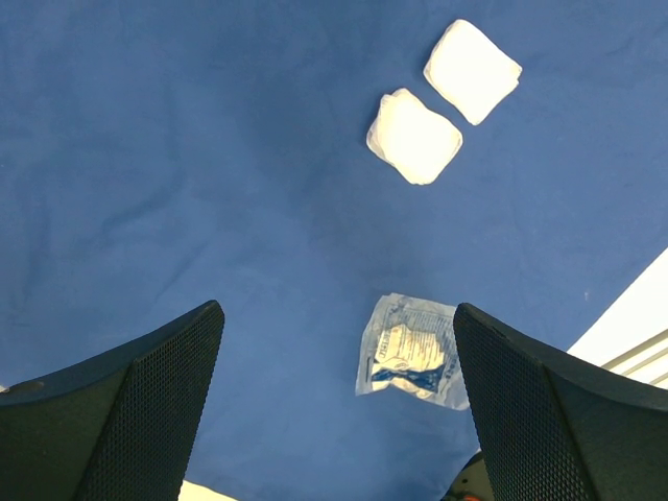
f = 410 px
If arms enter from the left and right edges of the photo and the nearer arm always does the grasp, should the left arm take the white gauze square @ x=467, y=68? No
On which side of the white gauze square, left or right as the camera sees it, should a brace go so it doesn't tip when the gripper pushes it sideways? Right
